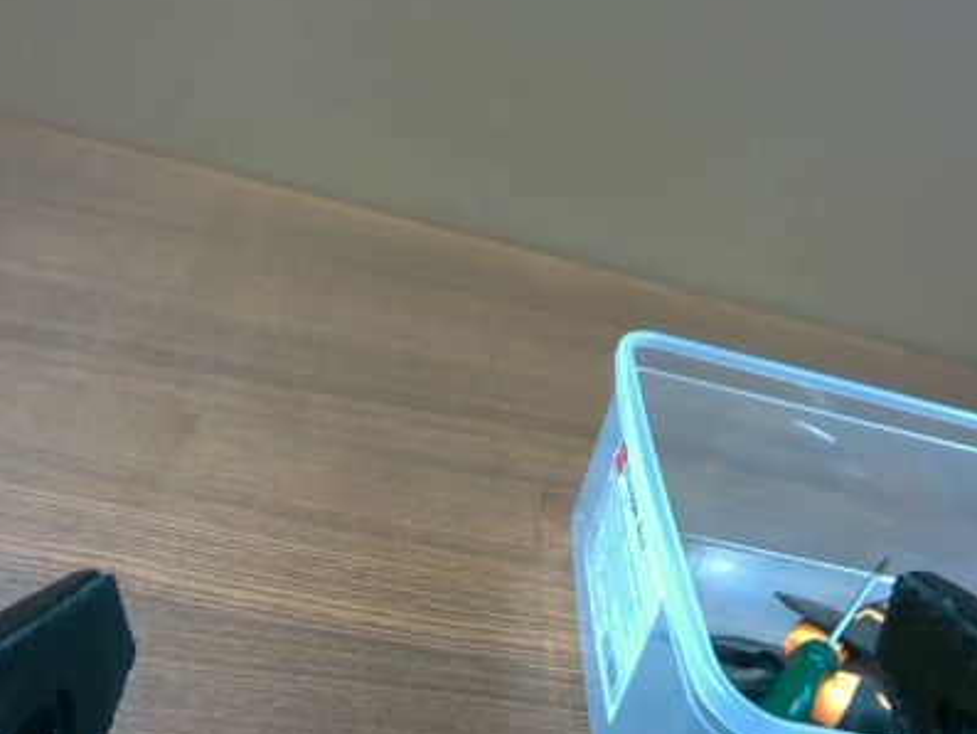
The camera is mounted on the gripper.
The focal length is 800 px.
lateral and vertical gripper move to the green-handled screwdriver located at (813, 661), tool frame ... right: 11.6 centimetres, then down: 17.7 centimetres
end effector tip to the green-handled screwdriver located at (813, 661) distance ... 25.7 centimetres
